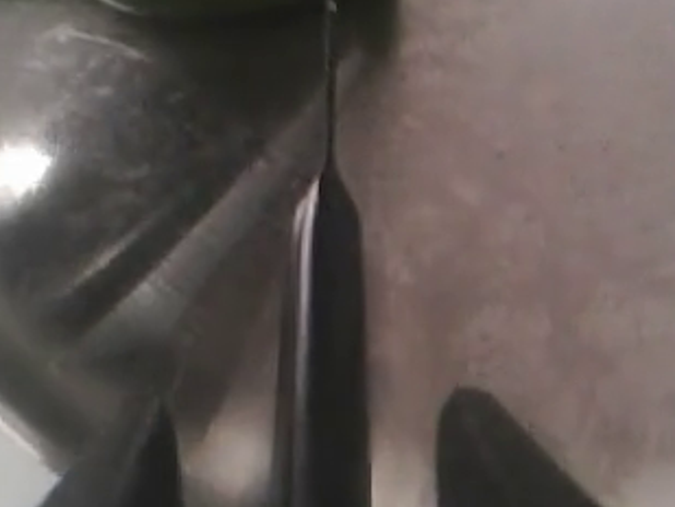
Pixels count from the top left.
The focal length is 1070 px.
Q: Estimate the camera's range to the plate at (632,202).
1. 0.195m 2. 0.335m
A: 1
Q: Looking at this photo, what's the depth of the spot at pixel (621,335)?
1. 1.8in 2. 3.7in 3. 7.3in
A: 3
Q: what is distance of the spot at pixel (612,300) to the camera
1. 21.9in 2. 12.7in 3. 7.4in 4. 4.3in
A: 3
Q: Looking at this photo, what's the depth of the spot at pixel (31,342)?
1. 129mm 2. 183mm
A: 2
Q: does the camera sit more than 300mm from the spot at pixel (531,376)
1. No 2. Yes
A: 1
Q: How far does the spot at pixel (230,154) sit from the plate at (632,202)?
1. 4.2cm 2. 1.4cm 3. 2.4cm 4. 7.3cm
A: 4
